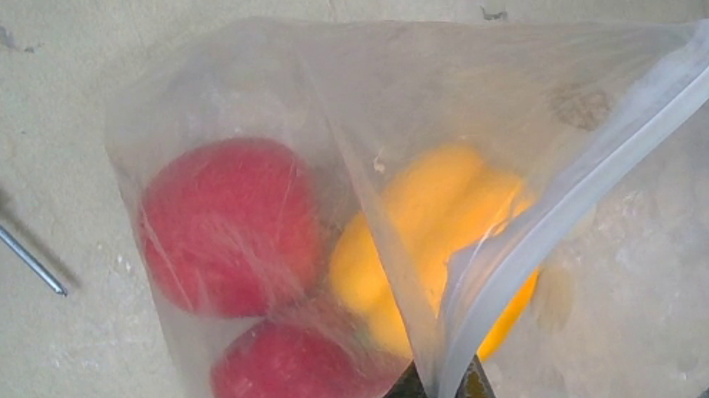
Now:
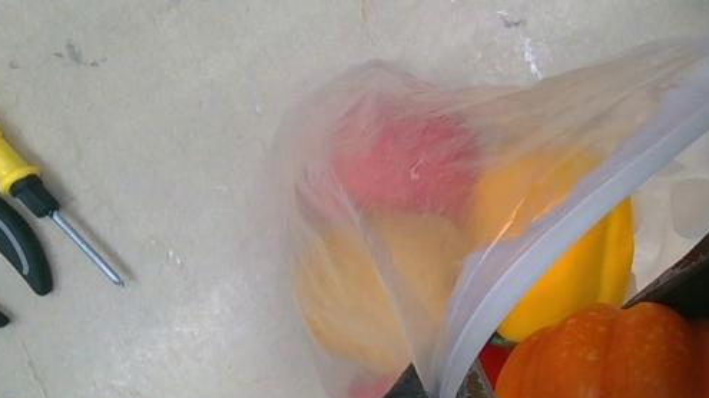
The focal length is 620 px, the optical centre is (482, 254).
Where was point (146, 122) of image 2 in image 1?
[90, 116]
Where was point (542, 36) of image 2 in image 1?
[523, 30]
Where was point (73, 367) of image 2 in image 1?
[12, 381]
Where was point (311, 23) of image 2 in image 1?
[273, 10]
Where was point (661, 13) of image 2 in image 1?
[649, 9]
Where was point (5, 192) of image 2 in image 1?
out of view
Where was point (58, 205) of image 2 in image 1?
out of view
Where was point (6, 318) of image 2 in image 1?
out of view
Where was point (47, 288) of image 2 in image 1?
out of view
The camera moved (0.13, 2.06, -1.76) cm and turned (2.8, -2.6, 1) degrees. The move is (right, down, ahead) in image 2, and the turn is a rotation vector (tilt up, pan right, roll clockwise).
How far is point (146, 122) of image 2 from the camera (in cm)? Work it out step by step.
Match in image 1: (90, 116)
Lens distortion: small
Without the rotation = (90, 116) rotated by (-2.8, 2.6, -1) degrees = (130, 157)
Parallax in y = 157 - 122 = 35 px
Pixels from centre = 157 - 254 = -97 px
Depth = (focal length * move down - pixels from centre * move ahead) / parallax = (620 * 2.06 - (-97) * (-1.76)) / 35 = (1277.2 - 170.72) / 35 = 1106.48 / 35 = 31.6 cm
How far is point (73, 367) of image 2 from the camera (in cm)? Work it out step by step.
Match in image 1: (12, 381)
Lens distortion: small
Without the rotation = (12, 381) rotated by (-2.8, 2.6, -1) degrees = (52, 416)
Parallax in y = 416 - 367 = 49 px
Pixels from centre = 416 - 254 = 162 px
Depth = (focal length * move down - pixels from centre * move ahead) / parallax = (620 * 2.06 - 162 * (-1.76)) / 49 = (1277.2 - (-285.12)) / 49 = 1562.32 / 49 = 31.9 cm
